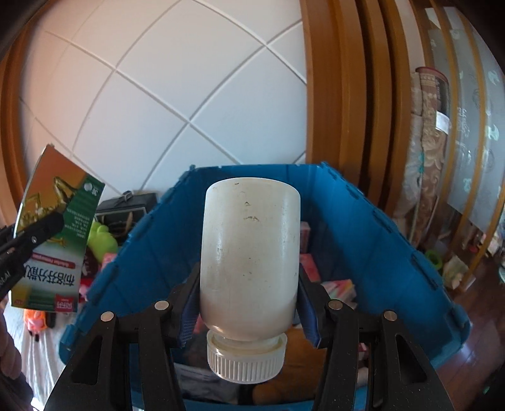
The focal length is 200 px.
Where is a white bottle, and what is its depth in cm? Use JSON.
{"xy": [249, 256], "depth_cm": 8.5}
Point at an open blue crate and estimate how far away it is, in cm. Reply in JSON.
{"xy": [394, 253], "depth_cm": 21.8}
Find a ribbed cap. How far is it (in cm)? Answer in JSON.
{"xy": [247, 359], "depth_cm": 7.9}
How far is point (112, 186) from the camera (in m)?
0.699
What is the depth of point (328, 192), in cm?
47.5
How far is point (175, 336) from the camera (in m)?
0.061
